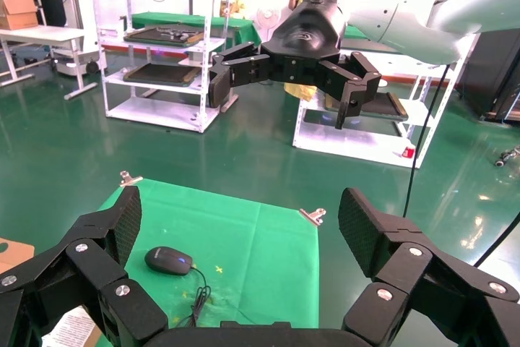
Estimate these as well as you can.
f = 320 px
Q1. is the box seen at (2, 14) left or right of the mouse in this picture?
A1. left

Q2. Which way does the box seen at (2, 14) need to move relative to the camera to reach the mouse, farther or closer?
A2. closer

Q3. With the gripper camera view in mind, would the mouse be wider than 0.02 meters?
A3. yes

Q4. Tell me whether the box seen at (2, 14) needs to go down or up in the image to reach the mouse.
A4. down

